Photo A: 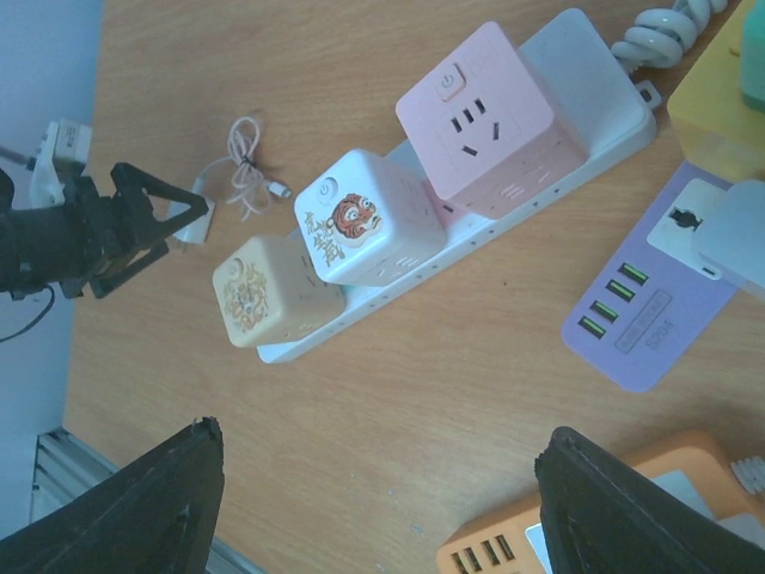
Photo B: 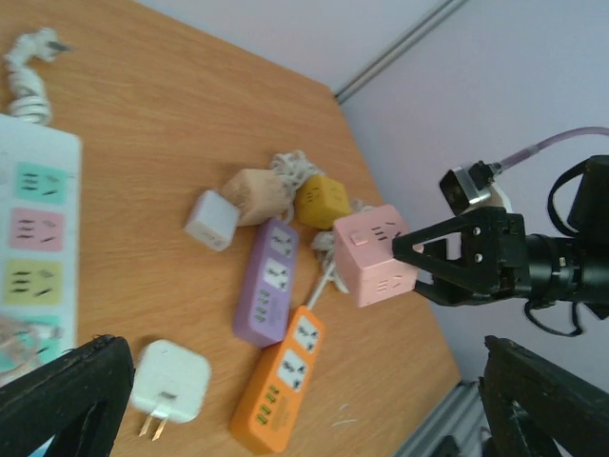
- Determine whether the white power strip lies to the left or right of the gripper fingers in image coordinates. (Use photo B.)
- Left.
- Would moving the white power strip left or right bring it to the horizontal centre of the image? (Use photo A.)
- Left.
